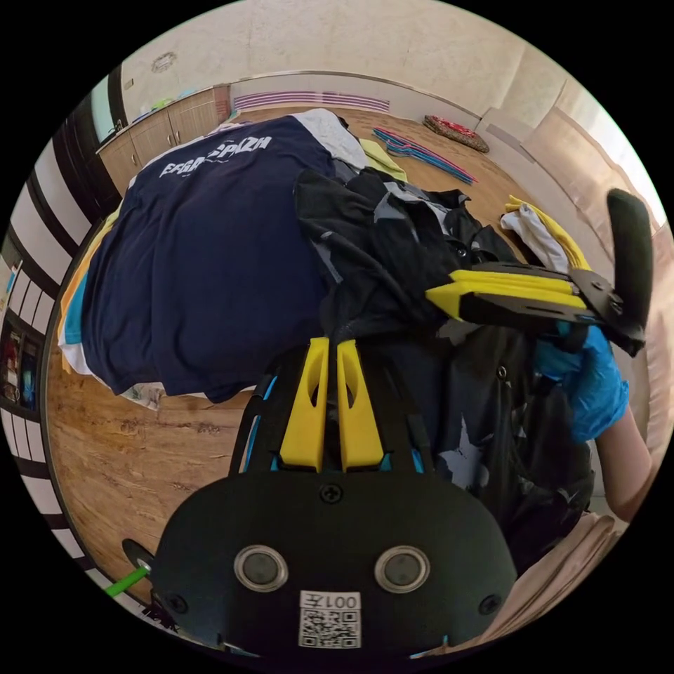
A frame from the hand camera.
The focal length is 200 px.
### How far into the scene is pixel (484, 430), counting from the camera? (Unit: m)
The camera is 0.16 m from pixel (484, 430).

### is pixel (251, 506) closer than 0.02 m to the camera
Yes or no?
No

